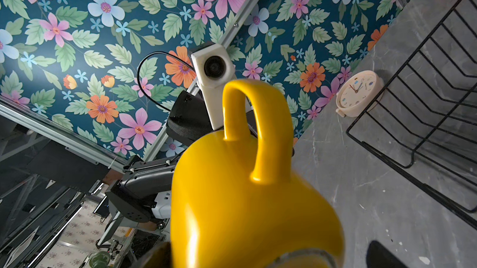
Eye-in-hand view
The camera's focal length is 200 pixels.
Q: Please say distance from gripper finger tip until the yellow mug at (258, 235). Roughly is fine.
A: I'd put it at 3 centimetres.
